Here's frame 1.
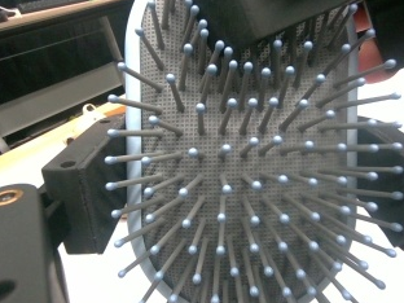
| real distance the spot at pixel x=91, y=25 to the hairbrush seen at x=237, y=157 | 1919 mm |
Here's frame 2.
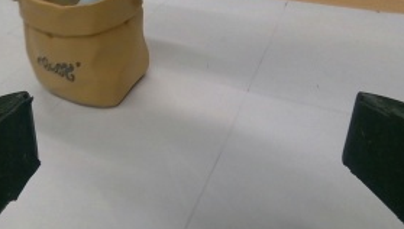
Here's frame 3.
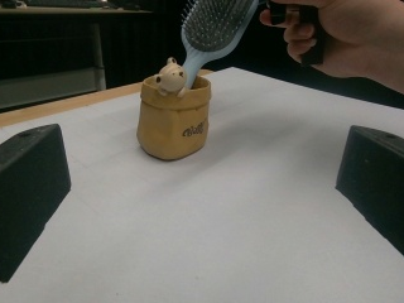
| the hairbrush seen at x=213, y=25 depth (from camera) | 287 mm |
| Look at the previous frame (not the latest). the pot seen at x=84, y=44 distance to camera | 174 mm |
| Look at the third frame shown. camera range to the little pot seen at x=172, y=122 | 281 mm |
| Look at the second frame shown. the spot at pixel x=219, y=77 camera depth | 236 mm |
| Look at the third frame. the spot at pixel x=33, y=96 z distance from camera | 1573 mm |
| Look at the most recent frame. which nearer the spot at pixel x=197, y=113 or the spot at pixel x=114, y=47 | The spot at pixel x=197, y=113 |
